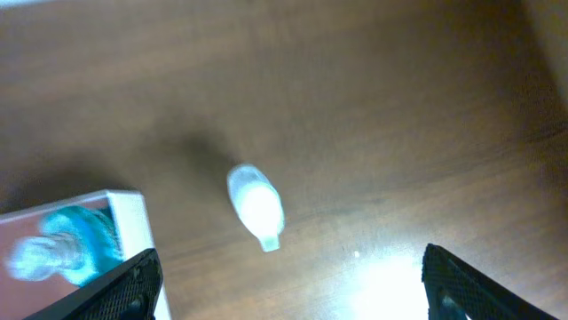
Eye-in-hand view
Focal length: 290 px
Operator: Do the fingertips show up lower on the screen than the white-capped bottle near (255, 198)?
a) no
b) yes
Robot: b
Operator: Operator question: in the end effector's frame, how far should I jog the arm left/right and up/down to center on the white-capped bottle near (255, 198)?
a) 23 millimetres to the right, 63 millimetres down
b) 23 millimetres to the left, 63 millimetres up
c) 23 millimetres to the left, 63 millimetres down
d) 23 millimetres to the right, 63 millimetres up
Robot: c
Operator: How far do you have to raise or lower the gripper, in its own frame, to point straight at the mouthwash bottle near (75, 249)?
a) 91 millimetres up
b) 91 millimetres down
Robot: b
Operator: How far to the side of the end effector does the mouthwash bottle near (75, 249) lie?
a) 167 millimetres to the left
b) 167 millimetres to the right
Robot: a
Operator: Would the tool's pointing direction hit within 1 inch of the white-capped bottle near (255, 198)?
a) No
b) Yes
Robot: a
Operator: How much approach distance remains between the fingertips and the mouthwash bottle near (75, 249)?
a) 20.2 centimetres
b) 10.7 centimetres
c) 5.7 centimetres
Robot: b
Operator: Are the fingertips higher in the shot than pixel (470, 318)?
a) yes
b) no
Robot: a
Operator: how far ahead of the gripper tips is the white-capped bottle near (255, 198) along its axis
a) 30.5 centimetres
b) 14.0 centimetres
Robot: b
